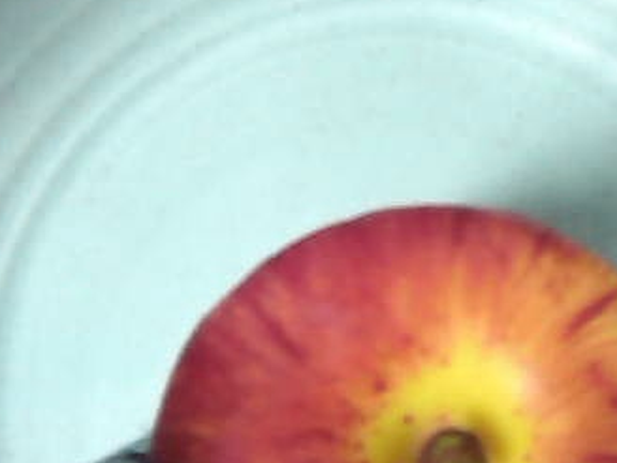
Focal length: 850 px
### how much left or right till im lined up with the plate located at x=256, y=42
left 3.2 cm

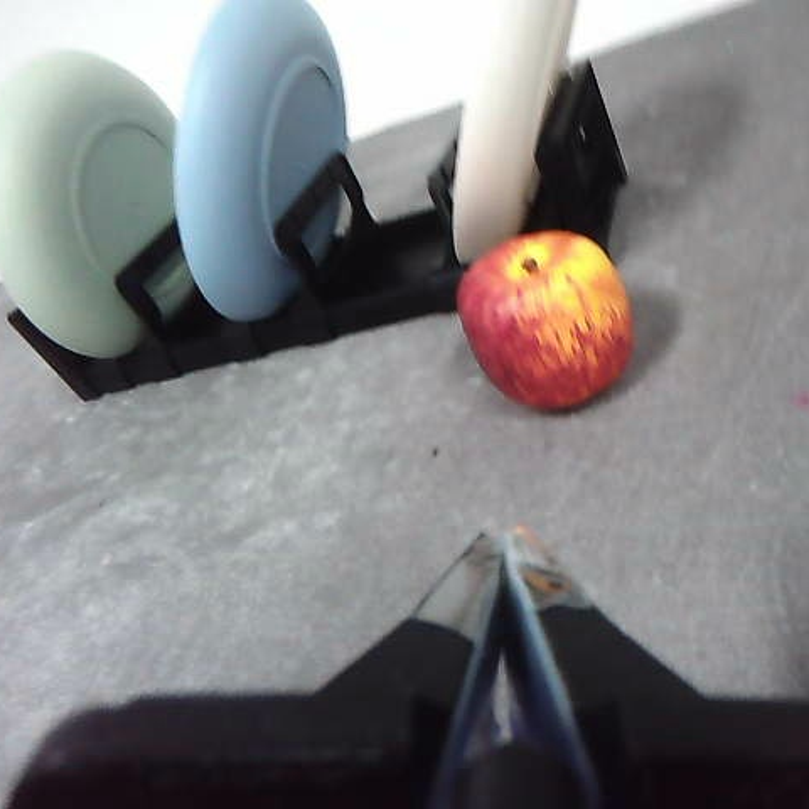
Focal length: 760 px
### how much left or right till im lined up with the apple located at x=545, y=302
right 1.6 cm

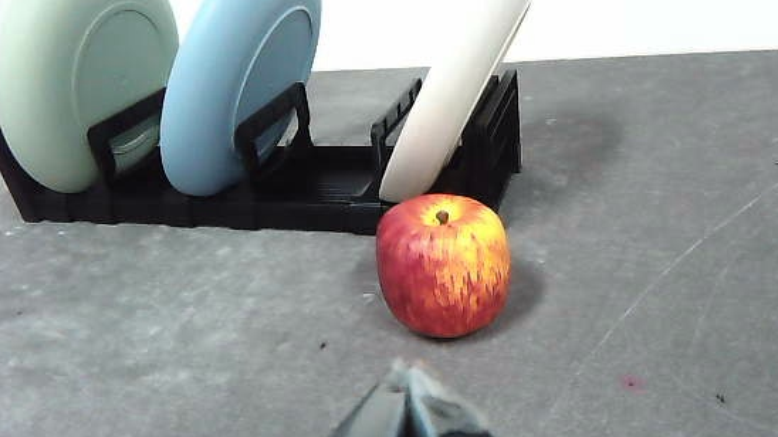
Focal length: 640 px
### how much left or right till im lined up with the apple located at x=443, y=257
right 1.7 cm

